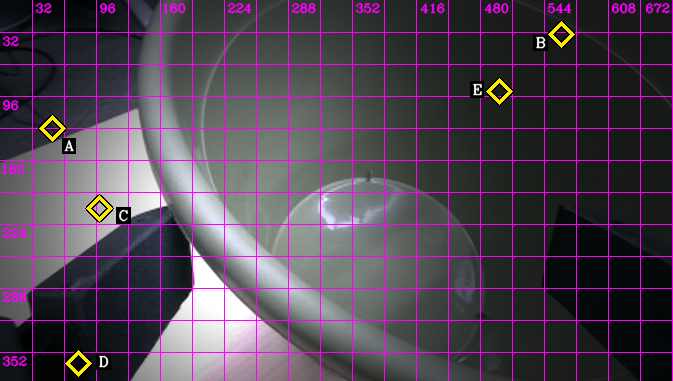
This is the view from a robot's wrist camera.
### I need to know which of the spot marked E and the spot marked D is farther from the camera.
the spot marked E

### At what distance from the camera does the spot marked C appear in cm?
about 28.9 centimetres

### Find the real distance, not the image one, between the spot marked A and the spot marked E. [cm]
about 139.9 centimetres

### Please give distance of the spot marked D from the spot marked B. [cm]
about 21.4 centimetres

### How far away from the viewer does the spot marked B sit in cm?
about 17.3 centimetres

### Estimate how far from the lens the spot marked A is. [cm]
about 115.5 centimetres

